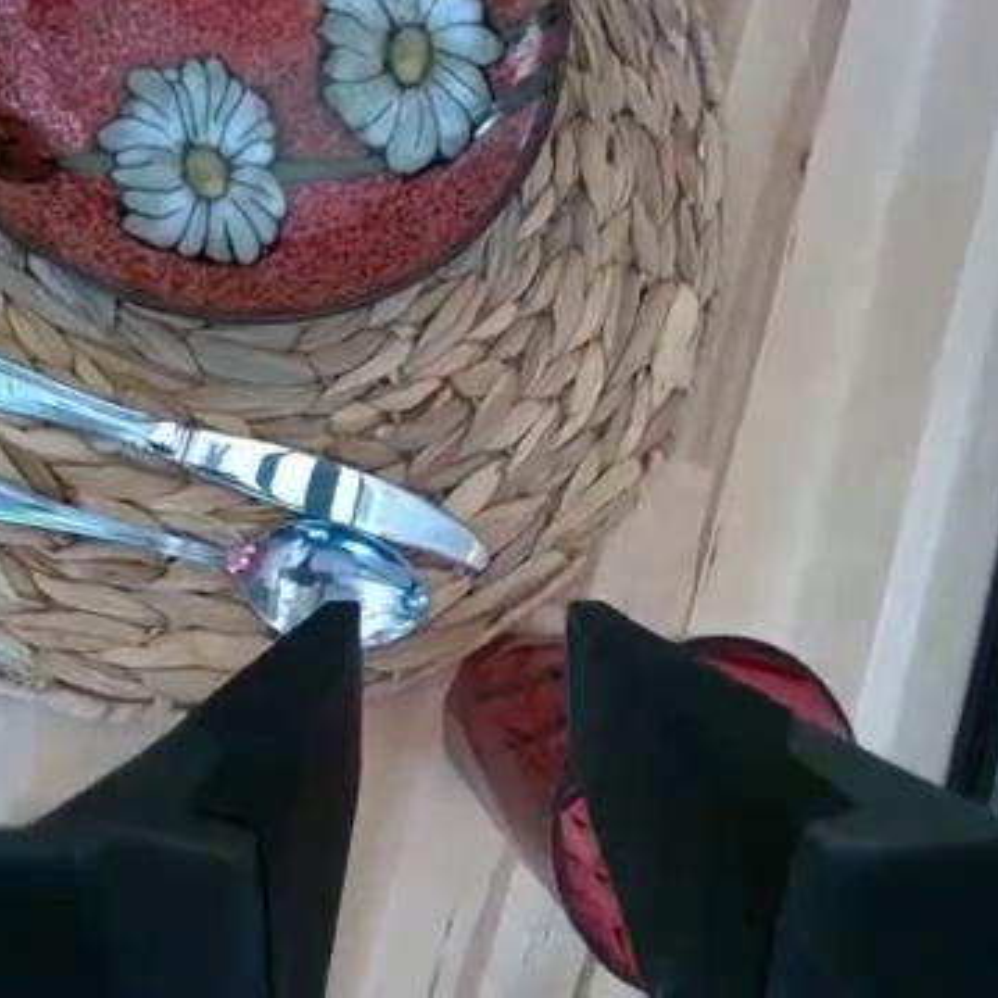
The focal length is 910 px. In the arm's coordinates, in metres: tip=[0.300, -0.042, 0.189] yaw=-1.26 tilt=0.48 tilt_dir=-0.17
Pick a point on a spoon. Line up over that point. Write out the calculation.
Spoon: at (315, 565)
Where the gripper would land: (290, 592)
Gap right in the picture ≈ 0.007 m
Gap up in the picture ≈ 0.008 m
Picture right, in the arm's axes = (cos(yaw), sin(yaw)) = (cos(-1.26), sin(-1.26)) = (0.306, -0.952)
Picture up, in the arm's axes = (-sin(yaw), cos(yaw)) = (0.952, 0.306)
Move = gap right * picture right + gap up * picture up = 0.007 * (0.306, -0.952) + 0.008 * (0.952, 0.306) = (0.010, -0.004) m
Target = tip + move = (0.300, -0.042) + (0.010, -0.004) = (0.310, -0.046) m
Distance to move = sqrt(0.010^2 + (-0.004)^2) = 0.011 m
Already lined up (within 0.02 m)? 0.011 < 0.02, so yes
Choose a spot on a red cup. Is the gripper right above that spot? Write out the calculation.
Red cup: at (507, 693)
Where the gripper would land: (290, 592)
Gap right in the picture ≈ 0.063 m
Gap up in the picture ≈ -0.030 m
Picture right, in the arm's axes = (cos(yaw), sin(yaw)) = (cos(-1.26), sin(-1.26)) = (0.306, -0.952)
Picture up, in the arm's axes = (-sin(yaw), cos(yaw)) = (0.952, 0.306)
Move = gap right * picture right + gap up * picture up = 0.063 * (0.306, -0.952) + (-0.030) * (0.952, 0.306) = (-0.009, -0.069) m
Target = tip + move = (0.300, -0.042) + (-0.009, -0.069) = (0.291, -0.111) m
Distance to move = sqrt((-0.009)^2 + (-0.069)^2) = 0.070 m
Lined up (within 0.02 m)? 0.070 >= 0.02, so no
